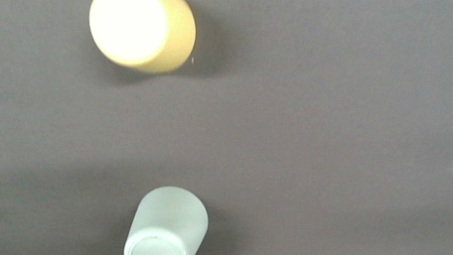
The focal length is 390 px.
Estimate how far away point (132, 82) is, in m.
0.364
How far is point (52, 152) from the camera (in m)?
0.385
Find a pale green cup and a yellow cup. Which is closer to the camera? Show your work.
Pale green cup: pixel (165, 235), depth ≈ 31.5 cm
Yellow cup: pixel (139, 27), depth ≈ 27.1 cm
Depths: 27.1 < 31.5
Closer: yellow cup
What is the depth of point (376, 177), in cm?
39.6
